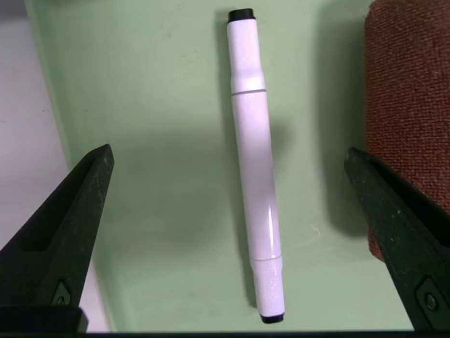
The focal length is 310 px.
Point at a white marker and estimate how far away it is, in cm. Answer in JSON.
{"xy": [248, 91], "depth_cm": 14.4}
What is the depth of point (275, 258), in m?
0.156
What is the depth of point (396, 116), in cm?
12.5
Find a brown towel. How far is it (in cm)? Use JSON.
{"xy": [440, 31], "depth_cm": 11.4}
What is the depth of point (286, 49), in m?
0.156
